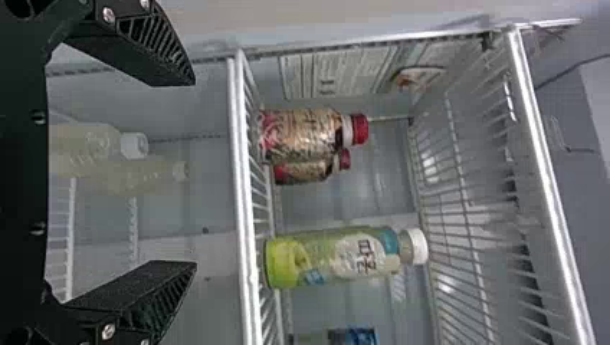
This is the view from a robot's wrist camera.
How far back from the lens is the surface at [30, 213], in centimetres? 8 centimetres.
Roughly how far is the surface at [82, 30] from the surface at [340, 76] in the actual scene, in centimetres? 34 centimetres.
How long would a straight line from the surface at [446, 232] to the surface at [489, 219] be, in centimetres? 11 centimetres.
Is the surface at [82, 30] at less than 5 centimetres from the camera? Write 1 for yes and 0 for no. 0
